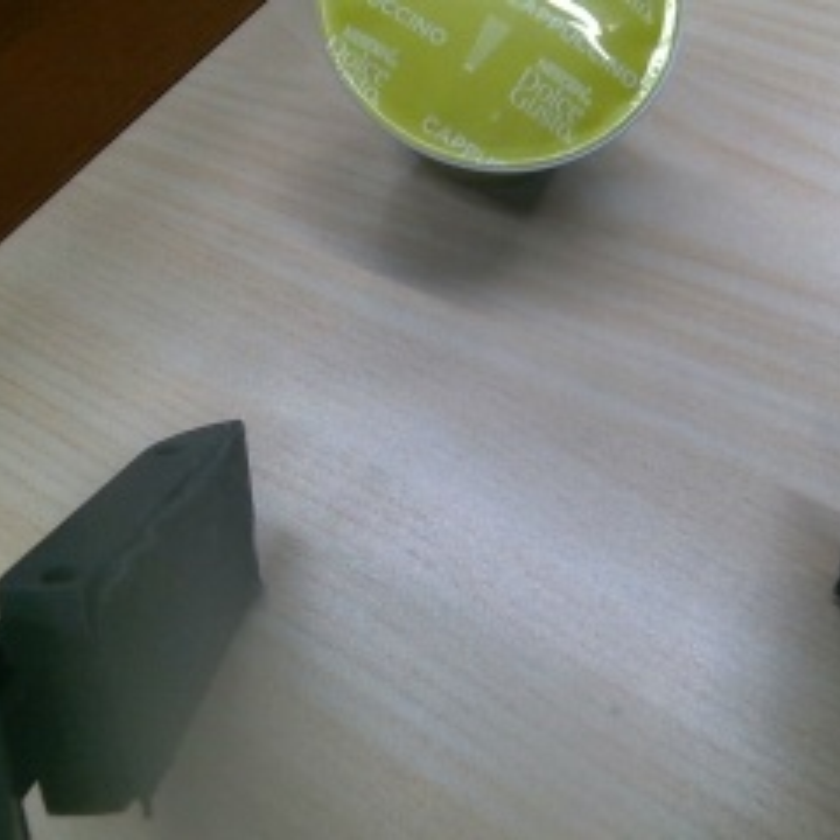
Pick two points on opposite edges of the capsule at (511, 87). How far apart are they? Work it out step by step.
Real size ≈ 4.3 cm
Opposite edges: (348, 87), (659, 87)
Size in pixels = 659 - 348 = 311 px
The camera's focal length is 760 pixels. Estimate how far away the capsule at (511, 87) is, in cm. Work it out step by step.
Depth = focal length * real size / size in pixels = 760 * 4.3 / 311 = 10.5 cm
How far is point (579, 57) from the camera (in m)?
0.105
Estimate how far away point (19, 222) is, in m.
0.133
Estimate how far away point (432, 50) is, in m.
0.105
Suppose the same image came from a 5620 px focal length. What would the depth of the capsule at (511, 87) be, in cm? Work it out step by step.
Depth = focal length * real size / size in pixels = 5620 * 4.3 / 311 = 77.7 cm
